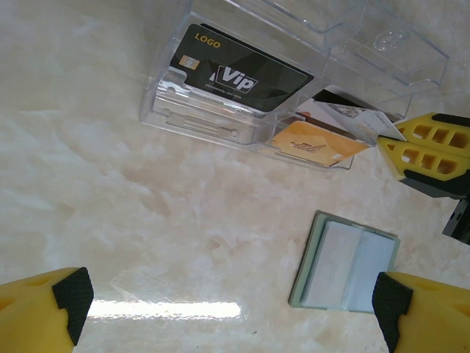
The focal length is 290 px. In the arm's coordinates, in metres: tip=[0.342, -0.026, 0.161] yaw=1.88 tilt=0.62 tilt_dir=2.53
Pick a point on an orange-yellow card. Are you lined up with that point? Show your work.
Orange-yellow card: at (305, 141)
Where the gripper would land if lowered vertically: (137, 206)
Offset right in the image ≈ 0.132 m
Offset up in the image ≈ 0.051 m
Image right, in the arm's axes = (cos(yaw), sin(yaw)) = (cos(1.88), sin(1.88)) = (-0.304, 0.953)
Image up, in the arm's axes = (-sin(yaw), cos(yaw)) = (-0.953, -0.304)
Move = offset right × image right + offset up × image up = 0.132 × (-0.304, 0.953) + 0.051 × (-0.953, -0.304) = (-0.089, 0.110) m
New position = tip + move = (0.342, -0.026) + (-0.089, 0.110) = (0.253, 0.084) m
Distance to move = √((-0.089)² + 0.110²) = 0.141 m
Lined up (within 0.02 m)? 0.141 ≥ 0.02, so no
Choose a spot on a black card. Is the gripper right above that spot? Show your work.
Black card: at (222, 66)
Where the gripper would land if lowered vertically: (137, 206)
Offset right in the image ≈ 0.042 m
Offset up in the image ≈ 0.096 m
Image right, in the arm's axes = (cos(yaw), sin(yaw)) = (cos(1.88), sin(1.88)) = (-0.304, 0.953)
Image up, in the arm's axes = (-sin(yaw), cos(yaw)) = (-0.953, -0.304)
Move = offset right × image right + offset up × image up = 0.042 × (-0.304, 0.953) + 0.096 × (-0.953, -0.304) = (-0.104, 0.011) m
New position = tip + move = (0.342, -0.026) + (-0.104, 0.011) = (0.238, -0.015) m
Distance to move = √((-0.104)² + 0.011²) = 0.105 m
Lined up (within 0.02 m)? 0.105 ≥ 0.02, so no
